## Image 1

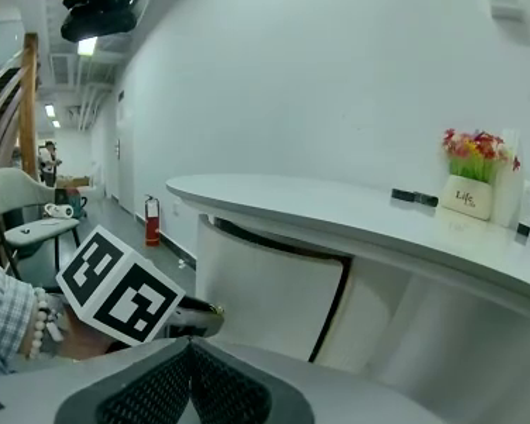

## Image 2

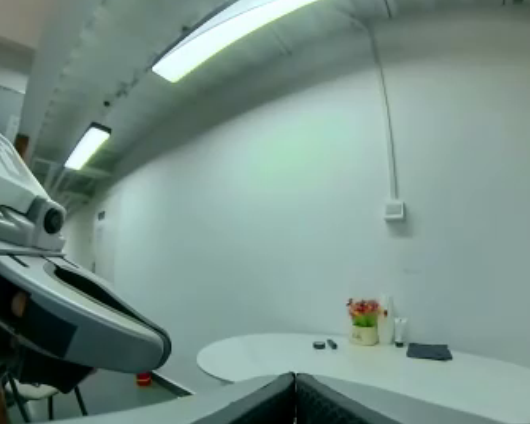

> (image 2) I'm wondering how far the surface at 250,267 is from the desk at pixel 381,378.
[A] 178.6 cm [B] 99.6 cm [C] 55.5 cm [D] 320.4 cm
[B]
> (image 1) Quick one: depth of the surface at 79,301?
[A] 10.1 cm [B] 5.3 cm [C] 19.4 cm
[A]
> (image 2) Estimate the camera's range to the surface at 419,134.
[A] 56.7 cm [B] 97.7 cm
[B]
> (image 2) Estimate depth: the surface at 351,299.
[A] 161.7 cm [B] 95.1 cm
[B]
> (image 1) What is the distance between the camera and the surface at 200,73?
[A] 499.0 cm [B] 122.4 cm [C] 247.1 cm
[B]
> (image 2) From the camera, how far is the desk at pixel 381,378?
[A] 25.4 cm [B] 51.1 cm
[B]
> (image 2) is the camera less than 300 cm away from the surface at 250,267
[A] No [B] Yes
[B]
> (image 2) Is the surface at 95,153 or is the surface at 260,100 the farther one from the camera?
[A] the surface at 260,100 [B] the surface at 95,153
[B]
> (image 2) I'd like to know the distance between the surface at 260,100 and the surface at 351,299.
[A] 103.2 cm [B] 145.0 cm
[B]
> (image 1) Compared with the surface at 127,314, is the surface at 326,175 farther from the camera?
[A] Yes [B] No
[A]
